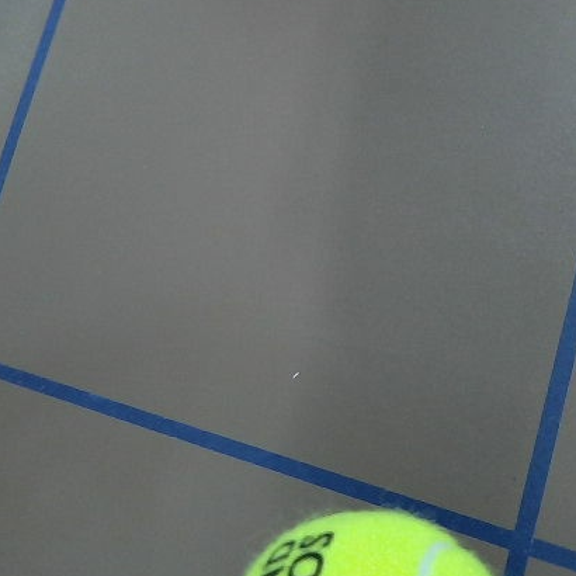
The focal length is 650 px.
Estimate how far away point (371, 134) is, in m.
0.407
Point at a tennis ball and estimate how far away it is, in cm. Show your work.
Pixel: (375, 564)
Edge pixels: (252, 564), (483, 564)
Size in pixels = 483 - 252 = 231 px
Real size ≈ 4.8 cm
Depth = focal length · real size / size in pixels = 650 · 4.8 / 231 = 13.5 cm
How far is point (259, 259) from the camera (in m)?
0.410
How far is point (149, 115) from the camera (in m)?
0.447
